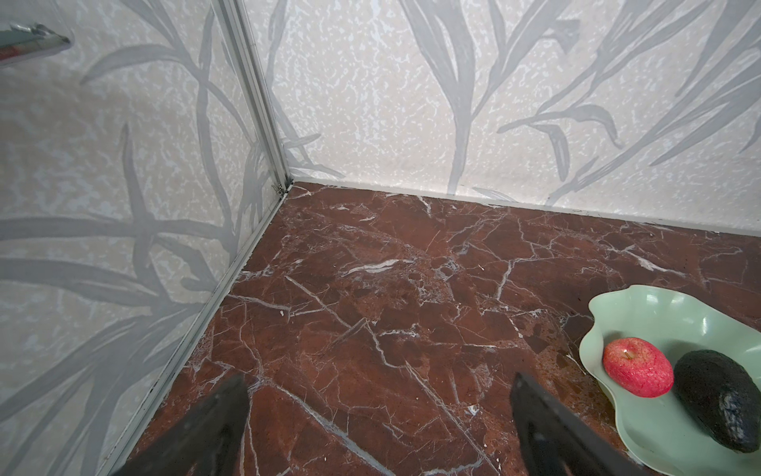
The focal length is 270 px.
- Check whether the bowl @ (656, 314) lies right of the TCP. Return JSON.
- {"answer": true}
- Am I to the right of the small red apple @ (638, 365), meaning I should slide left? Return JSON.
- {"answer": false}
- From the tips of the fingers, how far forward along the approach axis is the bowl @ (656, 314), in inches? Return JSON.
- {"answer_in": 7.9}
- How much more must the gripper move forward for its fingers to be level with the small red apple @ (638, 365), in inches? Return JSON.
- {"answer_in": 5.6}
